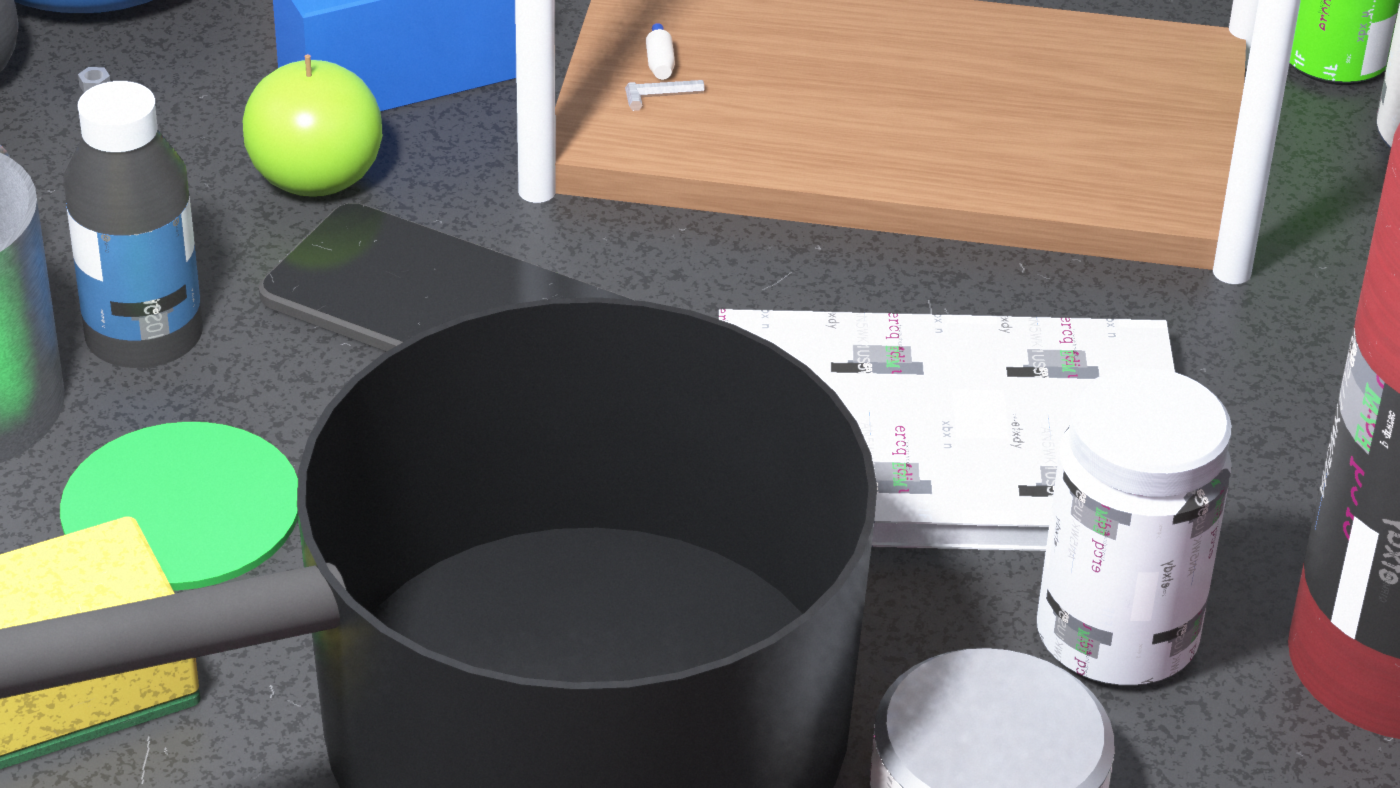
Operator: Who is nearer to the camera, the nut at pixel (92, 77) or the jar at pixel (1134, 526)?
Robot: the jar
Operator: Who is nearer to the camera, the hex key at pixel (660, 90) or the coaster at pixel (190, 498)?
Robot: the coaster
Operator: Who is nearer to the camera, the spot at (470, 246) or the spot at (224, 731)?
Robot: the spot at (224, 731)
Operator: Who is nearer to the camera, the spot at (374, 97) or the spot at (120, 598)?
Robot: the spot at (120, 598)
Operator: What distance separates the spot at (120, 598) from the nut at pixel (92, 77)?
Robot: 1.3 ft
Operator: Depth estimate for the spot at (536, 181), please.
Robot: 4.5 ft
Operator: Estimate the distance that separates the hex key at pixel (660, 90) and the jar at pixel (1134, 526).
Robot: 1.3 ft
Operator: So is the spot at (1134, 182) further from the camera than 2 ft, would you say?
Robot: yes
